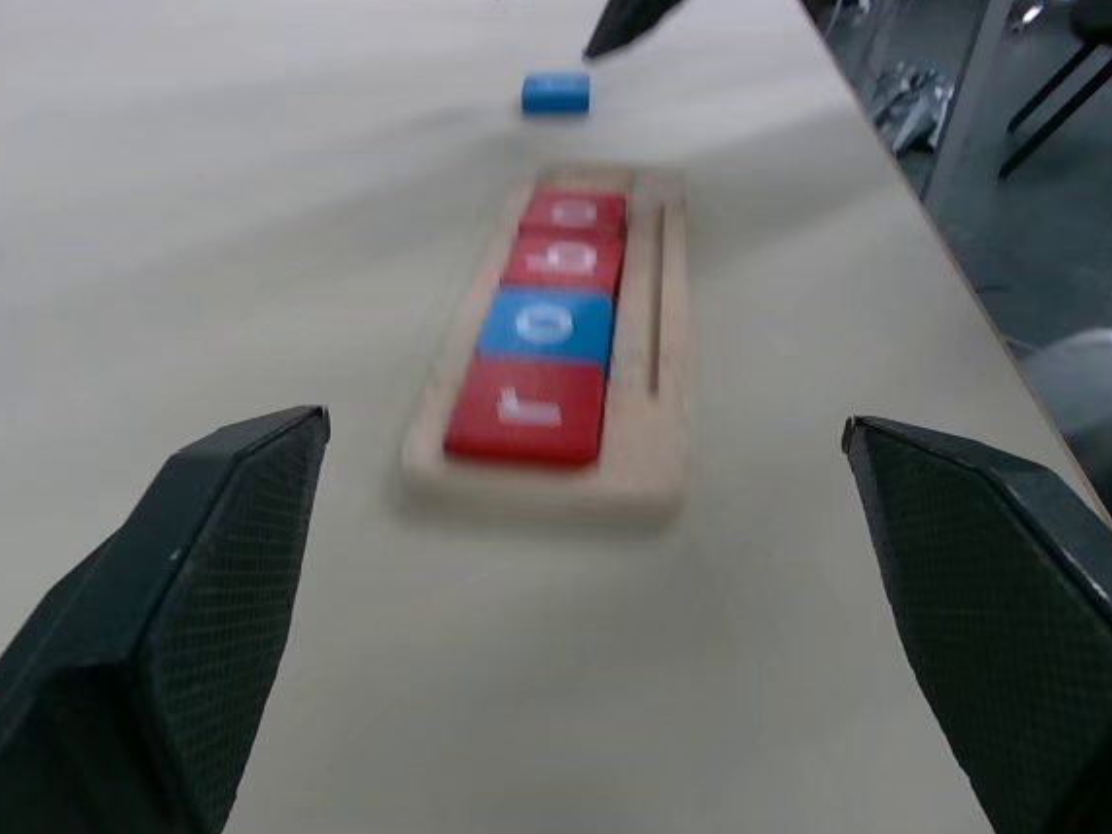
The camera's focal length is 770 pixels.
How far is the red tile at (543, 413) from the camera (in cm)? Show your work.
Real size ≈ 2.9 cm
Edge pixels: (455, 408), (601, 417)
Size in the image = √((601 − 455)² + (417 − 408)²) = 146 px
Distance from the camera = focal length × real size ÷ size in the image = 770 × 2.9 ÷ 146 = 15.3 cm
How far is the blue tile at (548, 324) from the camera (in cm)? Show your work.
Real size ≈ 2.9 cm
Edge pixels: (487, 319), (610, 331)
Size in the image = √((610 − 487)² + (331 − 319)²) = 124 px
Distance from the camera = focal length × real size ÷ size in the image = 770 × 2.9 ÷ 124 = 18.0 cm
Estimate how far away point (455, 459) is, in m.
0.148
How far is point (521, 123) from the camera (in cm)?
32.0
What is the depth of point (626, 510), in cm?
14.4
